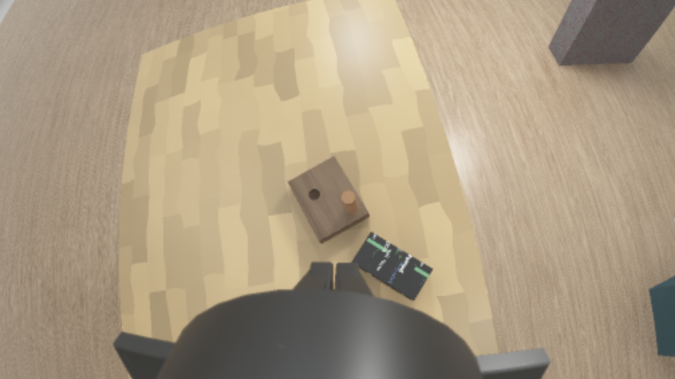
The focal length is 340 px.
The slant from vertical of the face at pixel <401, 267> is 90 deg.
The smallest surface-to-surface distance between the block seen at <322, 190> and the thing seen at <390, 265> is 1.1 in.
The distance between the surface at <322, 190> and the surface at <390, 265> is 5.6 in.
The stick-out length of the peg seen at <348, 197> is 1.9 in.
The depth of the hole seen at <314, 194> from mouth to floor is 0.4 in.
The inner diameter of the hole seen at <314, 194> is 0.7 in.
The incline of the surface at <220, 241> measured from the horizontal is 0 deg.
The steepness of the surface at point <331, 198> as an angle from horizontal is 0 deg.
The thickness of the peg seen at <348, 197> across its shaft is 0.7 in.
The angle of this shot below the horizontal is 69 deg.
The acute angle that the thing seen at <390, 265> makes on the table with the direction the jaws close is 32 deg.
